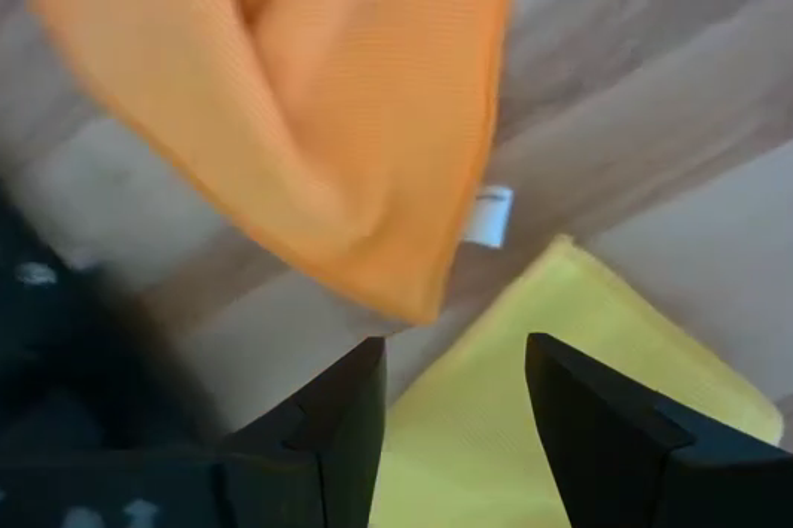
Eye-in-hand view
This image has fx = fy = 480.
At its longest, the white label near (485, 229) measures roughly 0.8 inches.
The span of the white label near (485, 229) from edge to edge is 0.5 inches.
Of the orange towel near (313, 103) and the yellow towel near (466, 481), the more distant from the viewpoint is the yellow towel.
